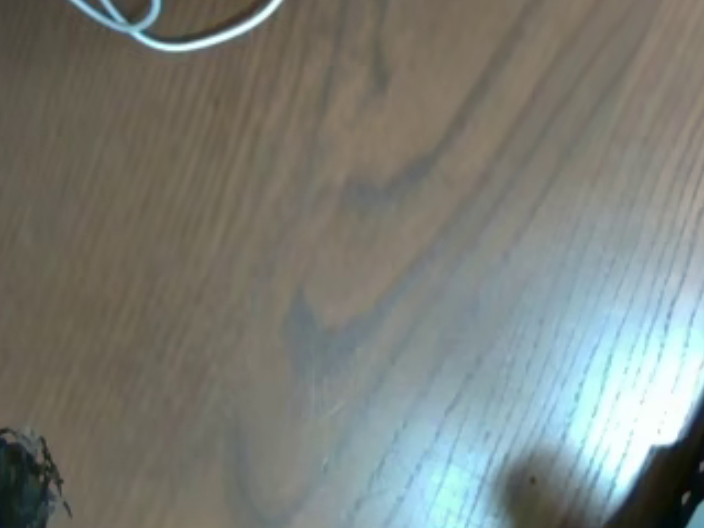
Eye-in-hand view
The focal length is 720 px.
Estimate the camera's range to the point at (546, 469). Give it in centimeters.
34.7
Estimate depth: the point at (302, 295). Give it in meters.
0.341
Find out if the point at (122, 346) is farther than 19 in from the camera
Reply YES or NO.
NO.
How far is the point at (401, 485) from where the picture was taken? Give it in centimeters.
35.1
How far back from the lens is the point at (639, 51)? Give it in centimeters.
31.9
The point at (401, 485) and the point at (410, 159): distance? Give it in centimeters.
15.8
